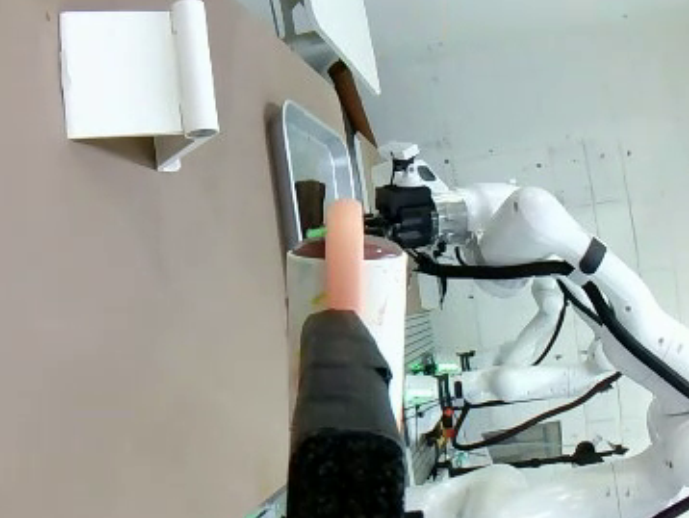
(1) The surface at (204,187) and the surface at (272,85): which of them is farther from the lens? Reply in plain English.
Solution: That would be the surface at (272,85).
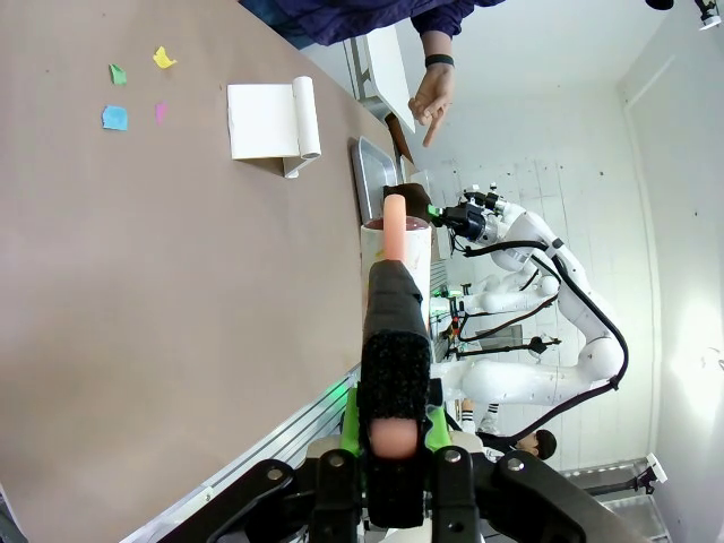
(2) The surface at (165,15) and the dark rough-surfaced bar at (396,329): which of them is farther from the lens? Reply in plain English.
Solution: That would be the surface at (165,15).
